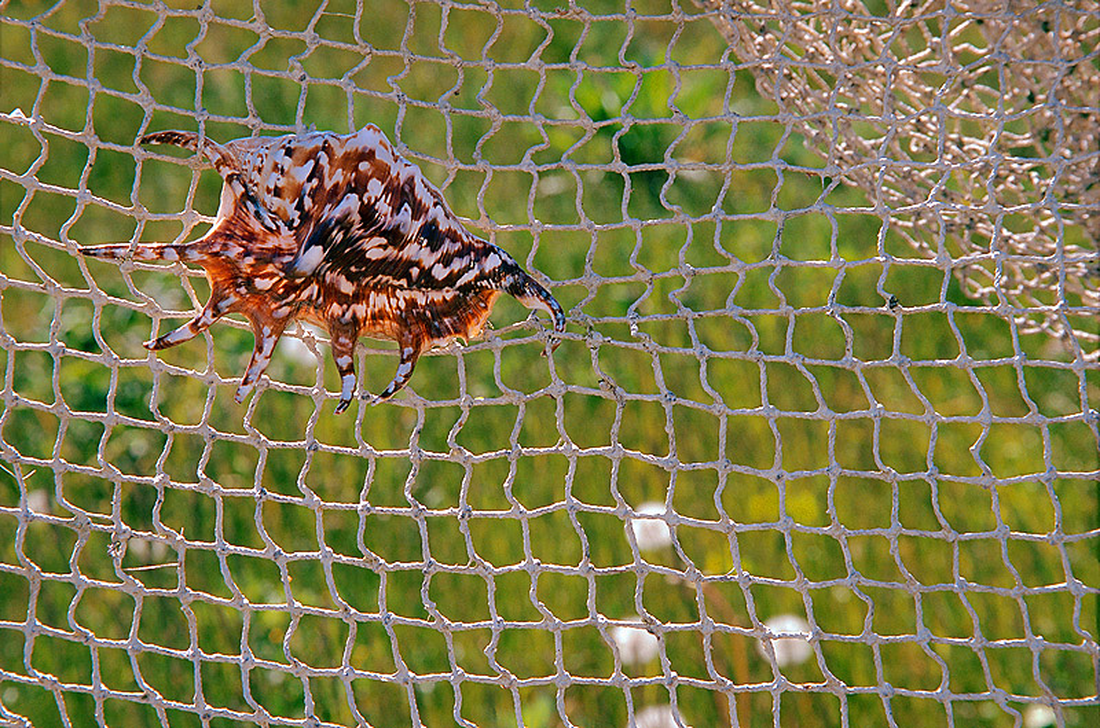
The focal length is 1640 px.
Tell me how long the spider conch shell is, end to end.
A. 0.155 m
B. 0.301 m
A
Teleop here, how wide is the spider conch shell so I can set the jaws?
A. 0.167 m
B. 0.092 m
B
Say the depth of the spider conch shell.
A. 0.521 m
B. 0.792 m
A
